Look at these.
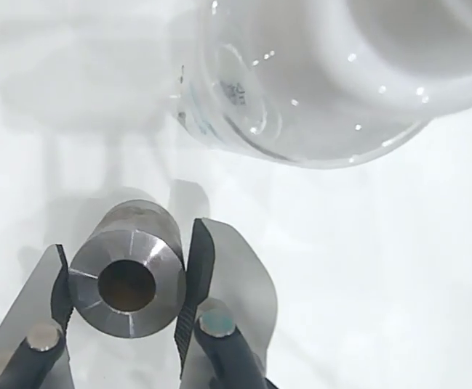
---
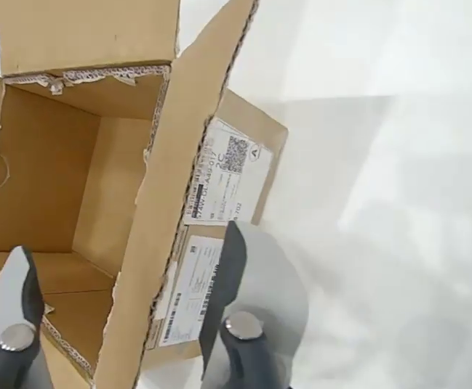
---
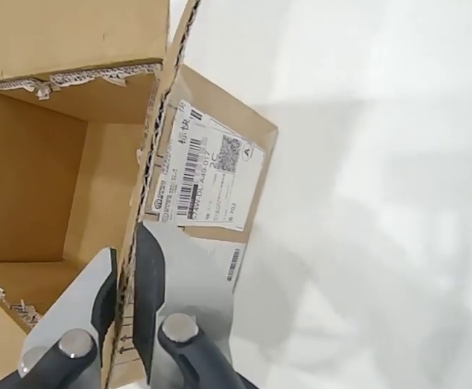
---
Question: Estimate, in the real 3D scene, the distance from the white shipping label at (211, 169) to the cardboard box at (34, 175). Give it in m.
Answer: 0.311

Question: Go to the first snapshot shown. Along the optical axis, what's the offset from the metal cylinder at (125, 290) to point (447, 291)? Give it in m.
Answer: 0.092

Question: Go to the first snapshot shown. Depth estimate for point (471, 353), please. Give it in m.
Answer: 0.193

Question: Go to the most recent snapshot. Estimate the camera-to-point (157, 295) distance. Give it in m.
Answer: 0.090

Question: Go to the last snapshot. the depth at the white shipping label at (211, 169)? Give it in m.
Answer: 0.264

